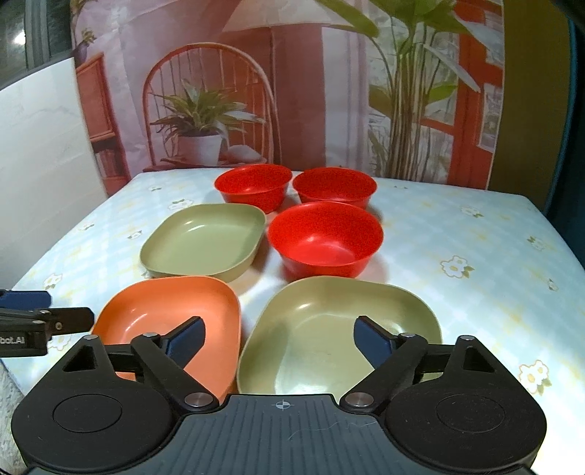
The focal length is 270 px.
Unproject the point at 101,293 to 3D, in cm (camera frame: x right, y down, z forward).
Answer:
(-22.4, 4.8, 28.7)

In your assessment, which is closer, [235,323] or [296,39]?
[235,323]

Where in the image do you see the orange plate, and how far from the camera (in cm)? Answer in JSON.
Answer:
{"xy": [172, 314], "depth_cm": 25.0}

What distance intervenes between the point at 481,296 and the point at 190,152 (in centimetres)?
72.0

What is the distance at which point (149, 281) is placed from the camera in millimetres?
250

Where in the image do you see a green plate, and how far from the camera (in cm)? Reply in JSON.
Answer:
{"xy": [204, 245], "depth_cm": 34.1}

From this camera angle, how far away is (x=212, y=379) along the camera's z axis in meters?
0.199

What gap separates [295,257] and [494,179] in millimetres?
513

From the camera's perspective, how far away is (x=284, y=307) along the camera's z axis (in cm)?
23.2

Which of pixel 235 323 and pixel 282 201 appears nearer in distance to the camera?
pixel 235 323

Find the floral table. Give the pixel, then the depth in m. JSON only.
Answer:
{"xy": [475, 238], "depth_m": 0.318}

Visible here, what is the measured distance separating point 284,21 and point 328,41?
0.333ft

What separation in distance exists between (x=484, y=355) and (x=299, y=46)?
591mm

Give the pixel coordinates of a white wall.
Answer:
(40, 146)

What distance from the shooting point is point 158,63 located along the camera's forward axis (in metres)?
0.527

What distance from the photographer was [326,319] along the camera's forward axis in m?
0.235

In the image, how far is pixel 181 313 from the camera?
25.1 cm

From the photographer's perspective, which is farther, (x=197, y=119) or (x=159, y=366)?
(x=197, y=119)

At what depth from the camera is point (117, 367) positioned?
7.6 centimetres

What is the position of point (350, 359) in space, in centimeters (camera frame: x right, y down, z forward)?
(5.6, 8.4, 20.4)

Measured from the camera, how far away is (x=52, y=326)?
136mm

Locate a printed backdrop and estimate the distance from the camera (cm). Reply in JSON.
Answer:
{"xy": [292, 91], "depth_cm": 51.1}
